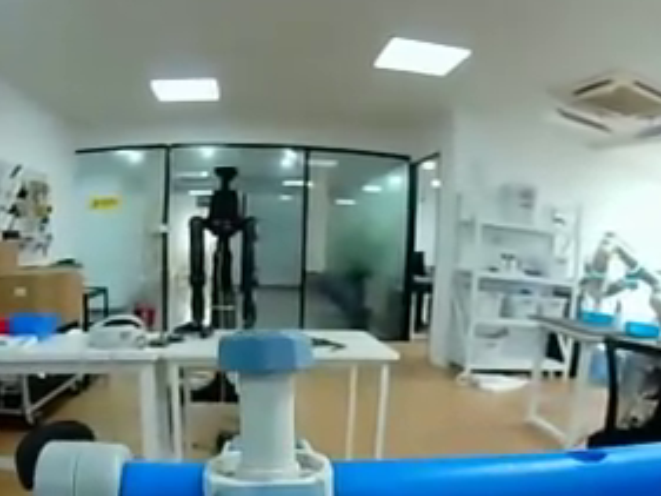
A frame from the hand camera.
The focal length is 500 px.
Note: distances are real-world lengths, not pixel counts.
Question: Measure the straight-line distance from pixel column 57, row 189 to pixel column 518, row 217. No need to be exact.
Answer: 15 ft

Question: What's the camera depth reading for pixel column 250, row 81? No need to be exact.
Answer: 14 ft

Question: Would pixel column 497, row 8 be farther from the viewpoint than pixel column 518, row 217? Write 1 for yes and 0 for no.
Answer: 0

